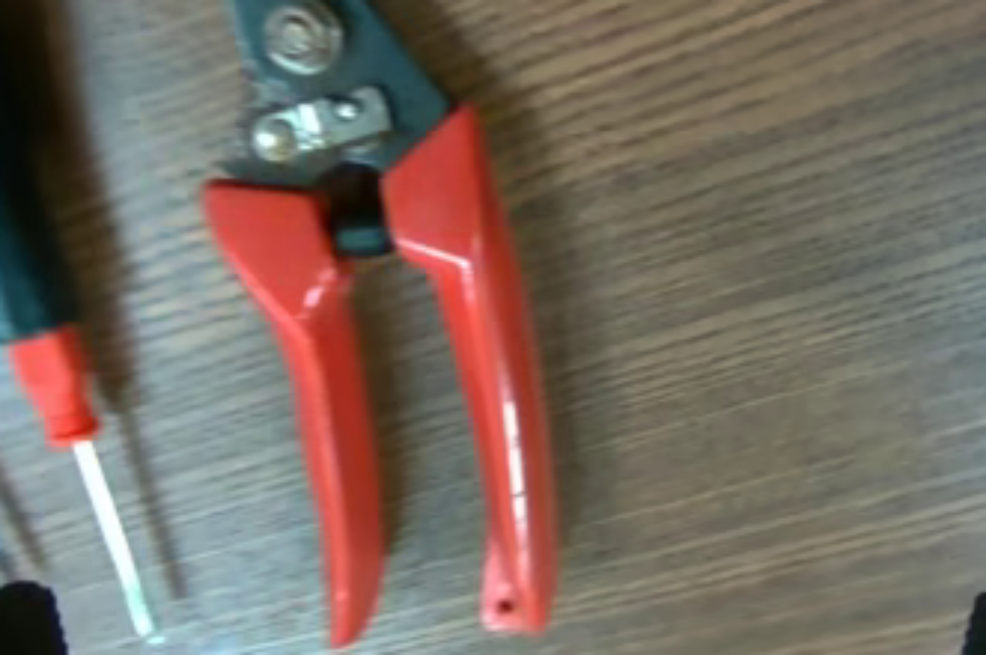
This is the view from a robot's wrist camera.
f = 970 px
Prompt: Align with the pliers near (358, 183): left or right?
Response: left

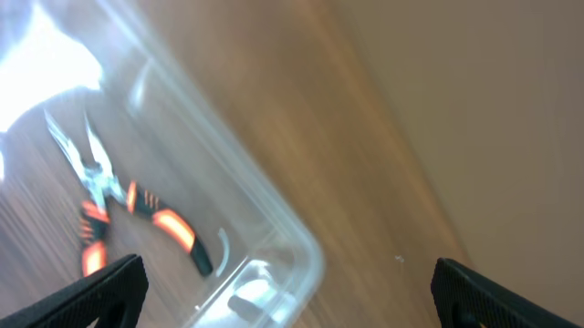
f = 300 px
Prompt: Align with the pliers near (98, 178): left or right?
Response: left

